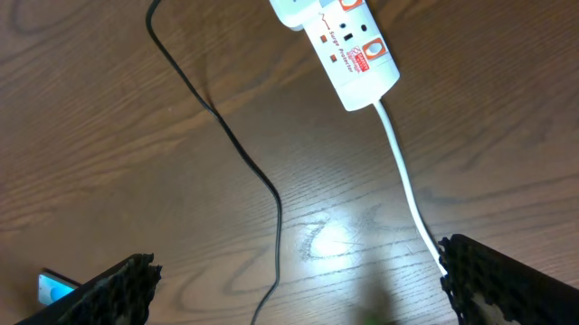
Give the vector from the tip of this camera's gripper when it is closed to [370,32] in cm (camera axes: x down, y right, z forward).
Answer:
(-16.4, 8.4, 19.9)

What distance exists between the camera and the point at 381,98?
12.86 inches

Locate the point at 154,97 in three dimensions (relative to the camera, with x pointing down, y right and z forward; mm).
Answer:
(-84, -173, 382)

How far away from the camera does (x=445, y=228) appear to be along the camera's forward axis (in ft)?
1.146

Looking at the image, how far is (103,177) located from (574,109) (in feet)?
1.909

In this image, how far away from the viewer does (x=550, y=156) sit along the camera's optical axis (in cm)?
30.7

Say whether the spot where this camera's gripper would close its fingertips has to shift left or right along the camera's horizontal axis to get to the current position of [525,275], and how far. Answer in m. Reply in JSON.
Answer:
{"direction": "right", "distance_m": 0.051}

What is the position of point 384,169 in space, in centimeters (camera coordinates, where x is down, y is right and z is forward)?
(1.0, 11.6, 34.5)

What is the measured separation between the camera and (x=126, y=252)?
1.514 ft

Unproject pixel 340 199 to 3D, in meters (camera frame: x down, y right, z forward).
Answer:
(0.049, 0.067, 0.367)

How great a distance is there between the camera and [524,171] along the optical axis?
315 mm

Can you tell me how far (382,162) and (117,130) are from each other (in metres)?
0.356

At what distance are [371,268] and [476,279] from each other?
0.335m

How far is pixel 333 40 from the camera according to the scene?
0.982ft

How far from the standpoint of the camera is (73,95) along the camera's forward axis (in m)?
0.406

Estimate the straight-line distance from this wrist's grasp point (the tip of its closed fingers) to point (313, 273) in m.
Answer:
0.332

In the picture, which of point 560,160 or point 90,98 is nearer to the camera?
point 560,160

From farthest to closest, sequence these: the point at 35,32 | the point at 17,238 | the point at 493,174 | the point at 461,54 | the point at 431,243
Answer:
1. the point at 17,238
2. the point at 35,32
3. the point at 431,243
4. the point at 493,174
5. the point at 461,54

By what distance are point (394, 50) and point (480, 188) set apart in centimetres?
18.3

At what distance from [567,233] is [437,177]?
0.152 m

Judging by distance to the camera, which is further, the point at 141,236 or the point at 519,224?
the point at 141,236

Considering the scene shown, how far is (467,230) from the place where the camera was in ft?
1.130

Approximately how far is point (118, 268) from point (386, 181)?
315 millimetres

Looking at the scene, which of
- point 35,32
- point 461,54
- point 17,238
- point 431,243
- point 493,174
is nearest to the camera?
point 461,54

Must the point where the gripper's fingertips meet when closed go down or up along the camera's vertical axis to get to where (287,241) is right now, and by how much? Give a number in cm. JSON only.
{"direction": "down", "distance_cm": 7.4}

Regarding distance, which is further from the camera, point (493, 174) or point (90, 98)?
point (90, 98)

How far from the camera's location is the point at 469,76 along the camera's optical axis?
30.3 cm
